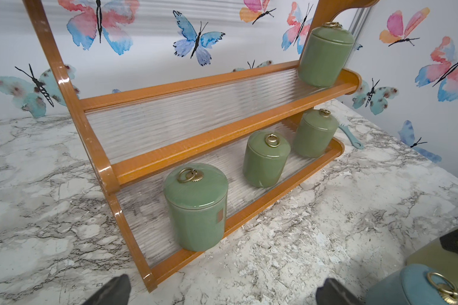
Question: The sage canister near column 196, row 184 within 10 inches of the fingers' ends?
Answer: yes

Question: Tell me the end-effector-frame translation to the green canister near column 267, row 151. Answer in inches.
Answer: 2.9 inches to the right / 1.3 inches down / 9.5 inches forward

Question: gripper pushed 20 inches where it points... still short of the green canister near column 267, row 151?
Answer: no

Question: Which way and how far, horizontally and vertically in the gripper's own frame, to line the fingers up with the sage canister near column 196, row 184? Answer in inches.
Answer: 1.2 inches to the left / 1.3 inches down

